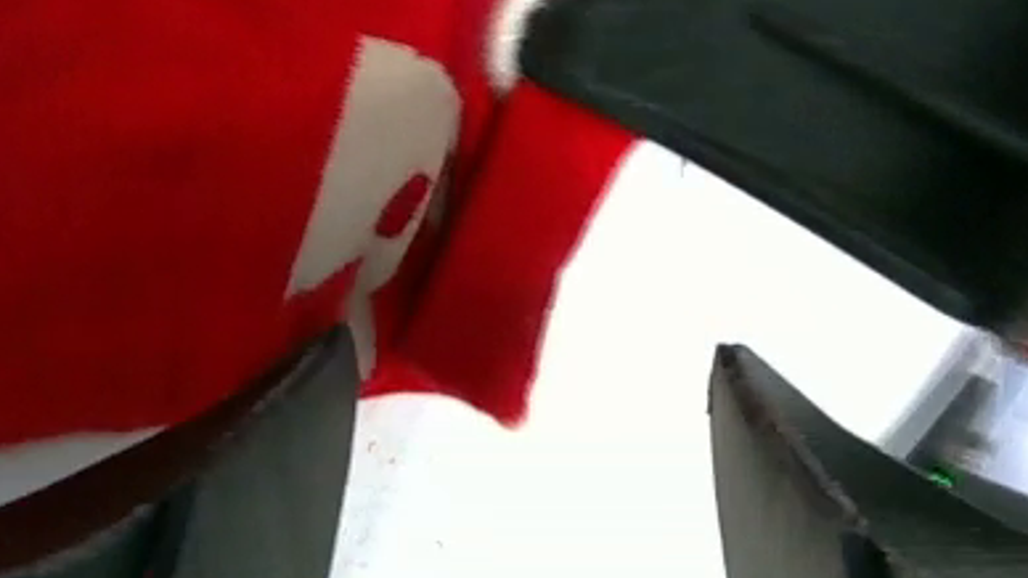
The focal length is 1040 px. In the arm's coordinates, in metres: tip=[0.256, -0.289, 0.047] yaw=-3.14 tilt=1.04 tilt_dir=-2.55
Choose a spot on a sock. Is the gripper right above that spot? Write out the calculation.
Sock: pixel (49, 125)
Spot straight below the gripper: (392, 310)
Offset right in the picture ≈ -0.049 m
Offset up in the picture ≈ 0.041 m
Picture right, in the arm's axes = (cos(yaw), sin(yaw)) = (cos(-3.14), sin(-3.14)) = (-1.000, -0.002)
Picture up, in the arm's axes = (-sin(yaw), cos(yaw)) = (0.002, -1.000)
Move = offset right · picture right + offset up · picture up = -0.049 · (-1.000, -0.002) + 0.041 · (0.002, -1.000) = (0.049, -0.041) m
Goal = tip + move = (0.256, -0.289) + (0.049, -0.041) = (0.305, -0.330) m
Length of the move = √(0.049² + (-0.041)²) = 0.064 m
Lined up (within 0.02 m)? 0.064 ≥ 0.02, so no
